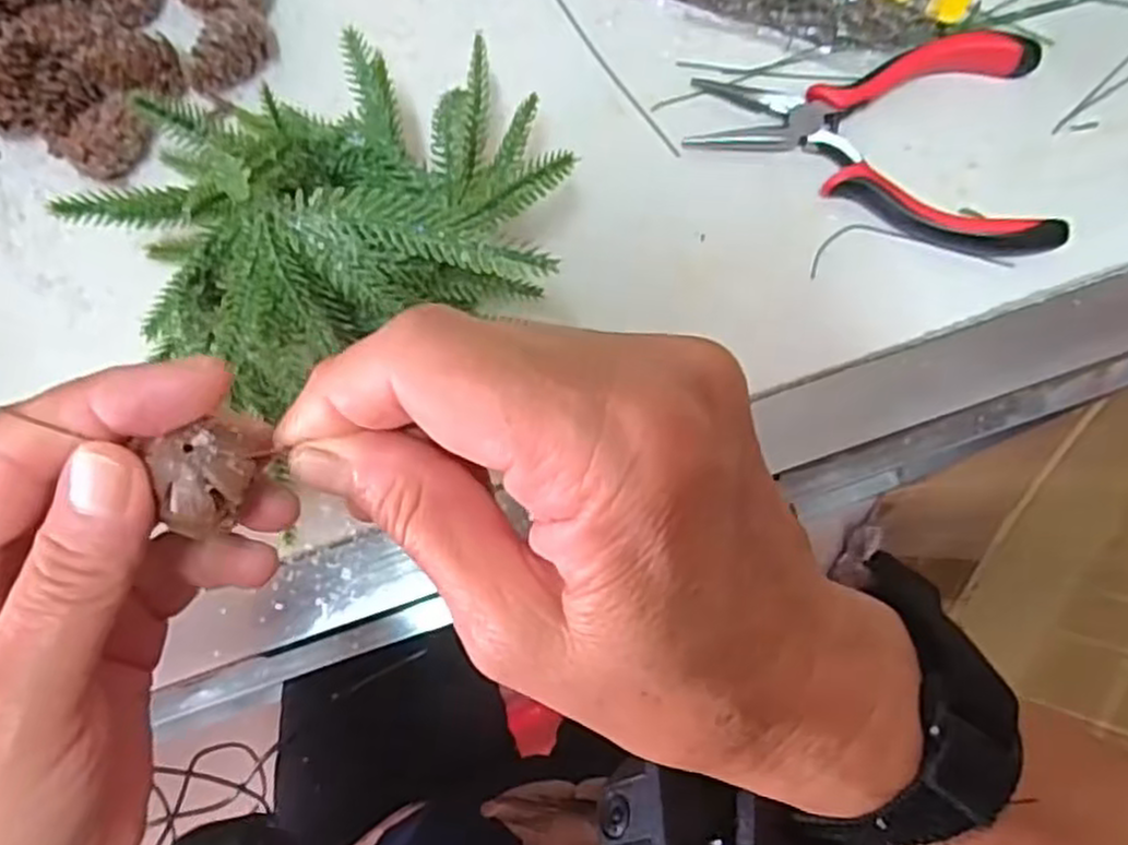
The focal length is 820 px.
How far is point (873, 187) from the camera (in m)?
0.30
